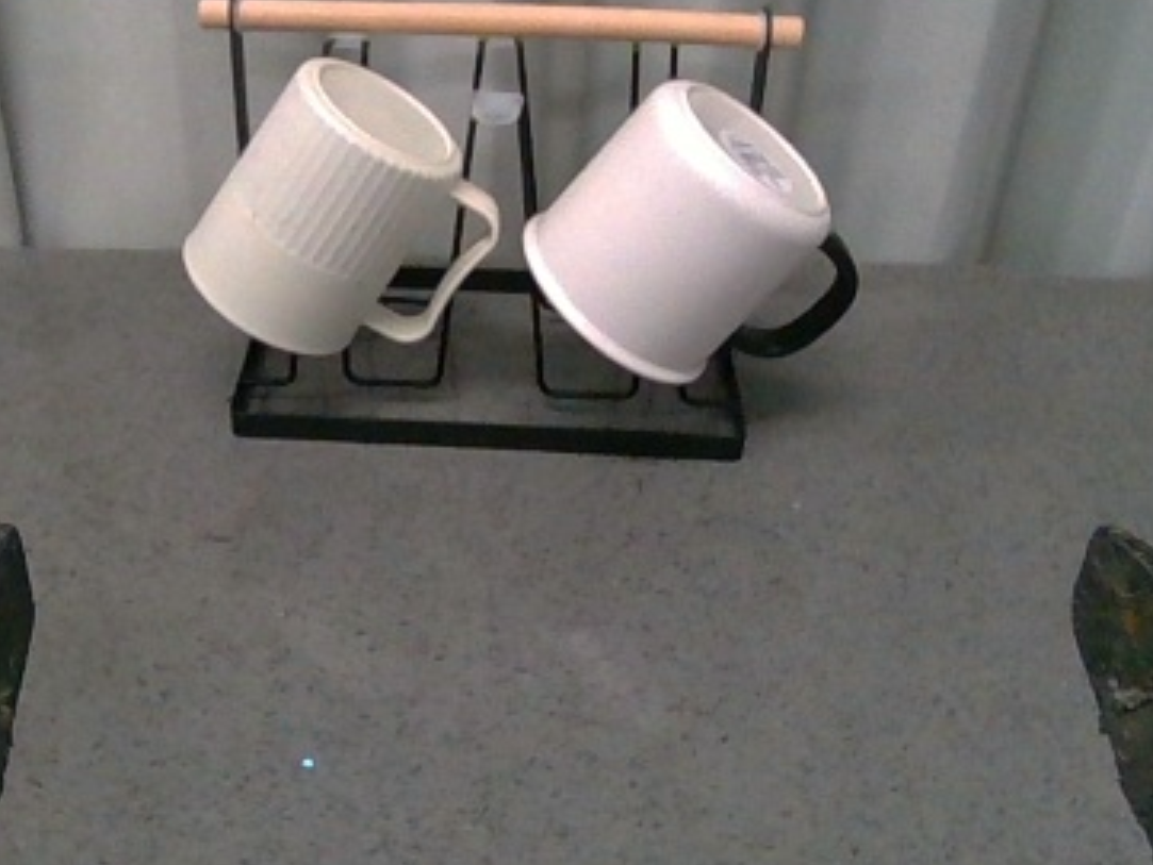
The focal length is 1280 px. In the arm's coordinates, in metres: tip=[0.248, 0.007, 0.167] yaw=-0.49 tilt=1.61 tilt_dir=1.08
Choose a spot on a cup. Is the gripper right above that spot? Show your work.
Cup: at (346, 170)
Where the gripper would land: below the picture
Error right in the picture ≈ -0.040 m
Error up in the picture ≈ 0.363 m
Picture right, in the arm's axes = (cos(yaw), sin(yaw)) = (cos(-0.49), sin(-0.49)) = (0.882, -0.471)
Picture up, in the arm's axes = (-sin(yaw), cos(yaw)) = (0.471, 0.882)
Move = error right * picture right + error up * picture up = -0.040 * (0.882, -0.471) + 0.363 * (0.471, 0.882) = (0.136, 0.339) m
New position = tip + move = (0.248, 0.007) + (0.136, 0.339) = (0.384, 0.346) m
Length of the move = sqrt(0.136^2 + 0.339^2) = 0.365 m
Lined up (within 0.02 m)? 0.365 >= 0.02, so no
